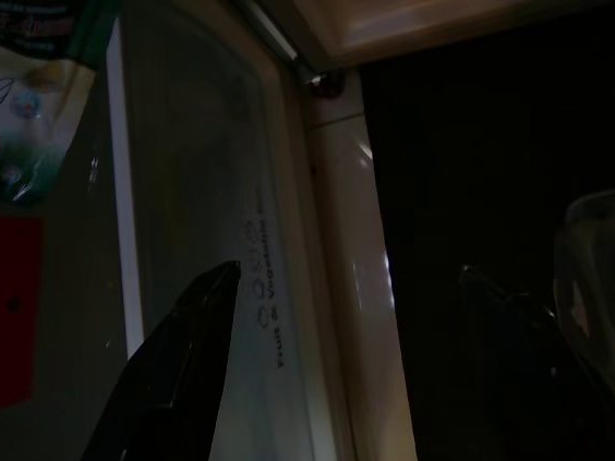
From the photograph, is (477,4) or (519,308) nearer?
(519,308)

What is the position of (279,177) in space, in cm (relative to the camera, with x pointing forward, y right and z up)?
(49.5, -3.1, 5.9)

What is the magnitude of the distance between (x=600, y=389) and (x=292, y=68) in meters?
0.512

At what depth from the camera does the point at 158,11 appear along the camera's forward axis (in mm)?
341

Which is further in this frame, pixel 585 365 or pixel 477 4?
pixel 477 4

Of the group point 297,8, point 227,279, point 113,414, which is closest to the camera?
point 113,414

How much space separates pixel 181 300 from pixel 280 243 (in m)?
0.390

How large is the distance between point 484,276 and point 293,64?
0.472 metres

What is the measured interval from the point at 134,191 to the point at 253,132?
225 millimetres

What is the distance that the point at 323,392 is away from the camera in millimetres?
484

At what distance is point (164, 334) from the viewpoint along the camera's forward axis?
3.20 inches

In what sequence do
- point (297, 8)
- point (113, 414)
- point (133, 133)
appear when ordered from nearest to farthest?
1. point (113, 414)
2. point (133, 133)
3. point (297, 8)

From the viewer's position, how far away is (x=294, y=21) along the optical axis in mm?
431

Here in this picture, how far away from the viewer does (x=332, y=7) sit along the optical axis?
0.458 meters

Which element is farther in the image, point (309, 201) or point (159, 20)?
point (309, 201)

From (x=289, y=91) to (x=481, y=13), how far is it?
22.0cm

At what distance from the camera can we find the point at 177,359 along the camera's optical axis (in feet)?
0.247

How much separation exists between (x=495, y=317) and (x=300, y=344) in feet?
1.315

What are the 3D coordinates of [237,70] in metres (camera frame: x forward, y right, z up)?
(0.457, -0.072, 0.165)

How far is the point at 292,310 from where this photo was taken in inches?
18.71

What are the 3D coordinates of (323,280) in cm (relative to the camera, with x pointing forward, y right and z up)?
(52.3, 1.8, -5.9)

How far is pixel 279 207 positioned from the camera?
48.9cm

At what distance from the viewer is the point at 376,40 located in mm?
478
